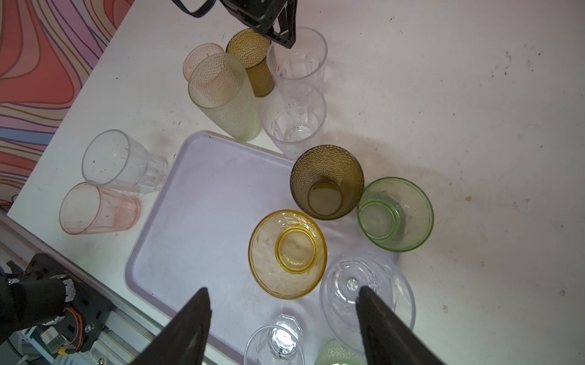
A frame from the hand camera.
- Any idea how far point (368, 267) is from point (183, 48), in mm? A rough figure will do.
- about 529 millimetres
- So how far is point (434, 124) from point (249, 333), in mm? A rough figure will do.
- about 390 millimetres
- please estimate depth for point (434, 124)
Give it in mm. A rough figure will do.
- about 307 millimetres
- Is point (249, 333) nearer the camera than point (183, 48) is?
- yep
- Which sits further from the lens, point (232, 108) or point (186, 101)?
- point (186, 101)
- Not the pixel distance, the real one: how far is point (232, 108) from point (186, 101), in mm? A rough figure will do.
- about 208 millimetres
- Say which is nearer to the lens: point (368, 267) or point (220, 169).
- point (368, 267)
